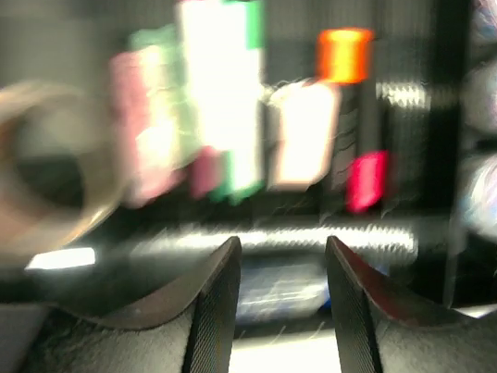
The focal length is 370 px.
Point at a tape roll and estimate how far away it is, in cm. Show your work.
Pixel: (25, 225)
Endpoints: (54, 84), (54, 249)
Size in the image = 249 − 84 = 165 px
Physical size ≈ 8.9 cm
Depth = focal length × physical size ÷ size in the image = 370 × 8.9 ÷ 165 = 20.0 cm
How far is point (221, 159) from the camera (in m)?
0.24
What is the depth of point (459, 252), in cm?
30.7
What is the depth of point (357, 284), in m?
0.09
